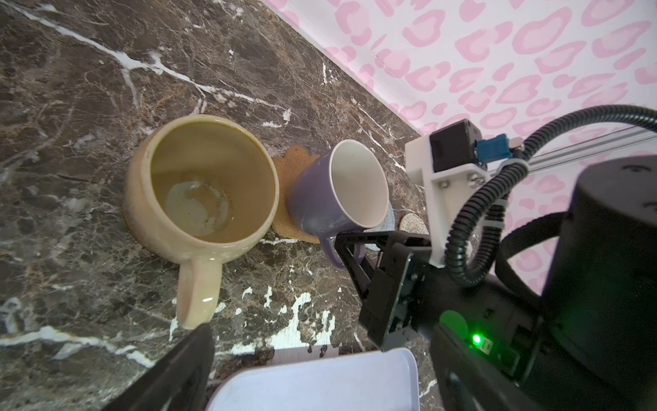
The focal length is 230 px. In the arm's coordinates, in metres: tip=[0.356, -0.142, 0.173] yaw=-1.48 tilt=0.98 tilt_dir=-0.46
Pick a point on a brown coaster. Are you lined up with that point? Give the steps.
Brown coaster: pixel (295, 160)
Where the gripper would land if it went straight down: (209, 310)
Gap right in the picture: about 0.082 m
Gap up in the picture: about 0.168 m
Picture right, in the arm's axes = (cos(yaw), sin(yaw)) = (cos(-1.48), sin(-1.48)) = (0.091, -0.996)
Picture up, in the arm's axes = (-sin(yaw), cos(yaw)) = (0.996, 0.091)
Move = gap right * picture right + gap up * picture up = 0.082 * (0.091, -0.996) + 0.168 * (0.996, 0.091) = (0.175, -0.066) m
New position = tip + move = (0.356, -0.142) + (0.175, -0.066) = (0.531, -0.208) m
Distance to move = sqrt(0.175^2 + (-0.066)^2) = 0.187 m
Lined up (within 0.02 m)? 0.187 >= 0.02, so no
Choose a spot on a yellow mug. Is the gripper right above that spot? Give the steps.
Yellow mug: pixel (202, 182)
Where the gripper would land if it went straight down: (209, 310)
Gap right in the picture: about -0.024 m
Gap up in the picture: about 0.113 m
Picture right, in the arm's axes = (cos(yaw), sin(yaw)) = (cos(-1.48), sin(-1.48)) = (0.091, -0.996)
Picture up, in the arm's axes = (-sin(yaw), cos(yaw)) = (0.996, 0.091)
Move = gap right * picture right + gap up * picture up = -0.024 * (0.091, -0.996) + 0.113 * (0.996, 0.091) = (0.110, 0.034) m
New position = tip + move = (0.356, -0.142) + (0.110, 0.034) = (0.466, -0.108) m
Distance to move = sqrt(0.110^2 + 0.034^2) = 0.115 m
Lined up (within 0.02 m)? 0.115 >= 0.02, so no
